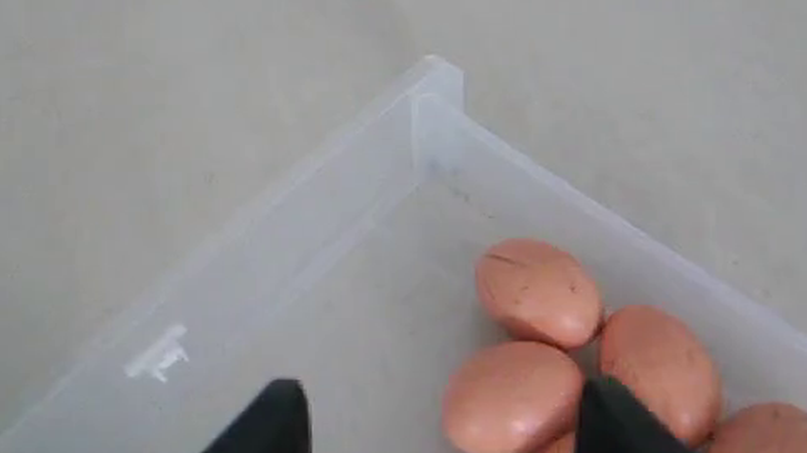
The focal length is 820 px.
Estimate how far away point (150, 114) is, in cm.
46.7
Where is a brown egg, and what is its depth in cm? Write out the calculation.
Position in the image: (536, 288)
Edges: (475, 276), (600, 305)
Span in the image = √((600 - 475)² + (305 - 276)²) = 128 px
True span ≈ 5.5 cm
Depth = focal length · true span / span in the image = 820 · 5.5 / 128 = 35.2 cm
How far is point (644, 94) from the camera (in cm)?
46.4
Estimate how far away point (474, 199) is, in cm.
41.5
